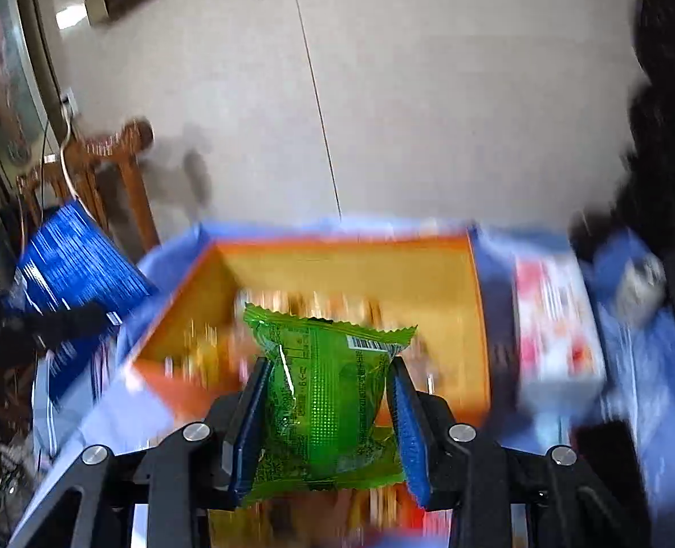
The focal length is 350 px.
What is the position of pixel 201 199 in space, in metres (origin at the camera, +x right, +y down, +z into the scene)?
(-0.289, -0.159, 0.699)

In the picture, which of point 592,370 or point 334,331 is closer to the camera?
point 334,331

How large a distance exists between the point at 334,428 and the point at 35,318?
0.139m

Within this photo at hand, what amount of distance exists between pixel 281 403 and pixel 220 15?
0.591 m

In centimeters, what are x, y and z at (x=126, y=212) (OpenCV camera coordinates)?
(-56.8, -16.7, 81.5)

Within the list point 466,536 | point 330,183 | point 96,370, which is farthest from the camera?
point 96,370

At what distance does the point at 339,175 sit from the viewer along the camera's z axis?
0.567m

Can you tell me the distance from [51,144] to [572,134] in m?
1.144

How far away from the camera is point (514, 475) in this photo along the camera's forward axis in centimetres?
6.1

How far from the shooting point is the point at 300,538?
0.237 metres

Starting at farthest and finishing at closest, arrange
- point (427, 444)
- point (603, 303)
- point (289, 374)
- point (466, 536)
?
1. point (603, 303)
2. point (289, 374)
3. point (427, 444)
4. point (466, 536)

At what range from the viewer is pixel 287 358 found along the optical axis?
104mm

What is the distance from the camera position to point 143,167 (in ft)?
2.279

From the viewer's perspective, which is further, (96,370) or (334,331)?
(96,370)

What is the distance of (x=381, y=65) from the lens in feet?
1.411

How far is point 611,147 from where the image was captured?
374 millimetres

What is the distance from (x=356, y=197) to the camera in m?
0.586

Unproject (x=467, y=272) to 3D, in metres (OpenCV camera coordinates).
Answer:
(0.151, -0.002, 0.391)

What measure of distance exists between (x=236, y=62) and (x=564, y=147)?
52.4 cm

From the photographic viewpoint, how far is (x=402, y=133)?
0.489 metres

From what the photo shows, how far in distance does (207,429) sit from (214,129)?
0.621m

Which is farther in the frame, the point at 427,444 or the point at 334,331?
the point at 334,331

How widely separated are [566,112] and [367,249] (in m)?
0.348
